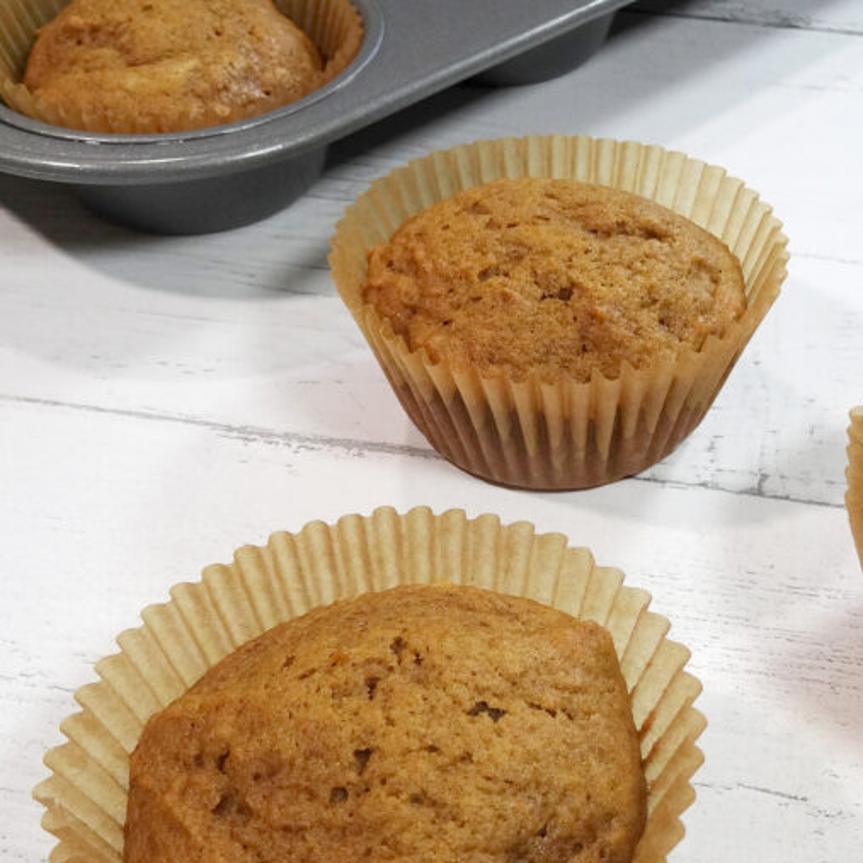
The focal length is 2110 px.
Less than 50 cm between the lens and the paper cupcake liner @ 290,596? Yes
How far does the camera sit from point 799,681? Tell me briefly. It's about 28 cm away.
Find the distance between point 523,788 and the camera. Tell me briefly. Around 23 cm.
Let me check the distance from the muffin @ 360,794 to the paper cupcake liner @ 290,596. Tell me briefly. Estimated: 4 cm.
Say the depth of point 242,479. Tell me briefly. Roughly 30 cm from the viewpoint.
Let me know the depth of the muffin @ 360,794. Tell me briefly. 22 cm.
